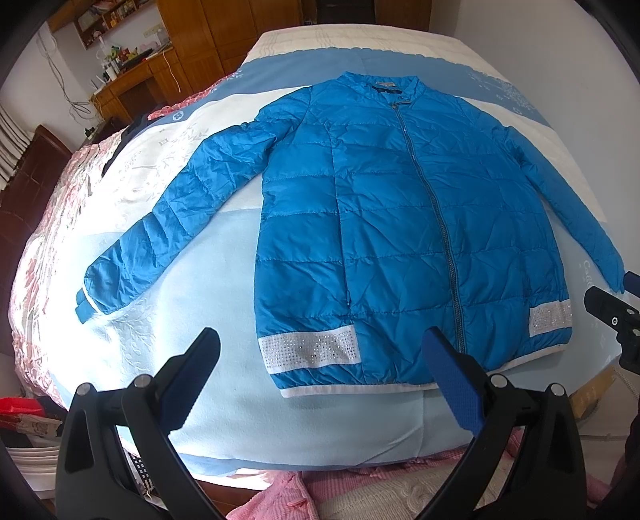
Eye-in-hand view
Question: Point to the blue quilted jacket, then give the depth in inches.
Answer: (x=392, y=223), 11.0 inches

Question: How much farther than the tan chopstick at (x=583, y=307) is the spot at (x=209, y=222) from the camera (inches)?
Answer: The camera can't see the tan chopstick from here.

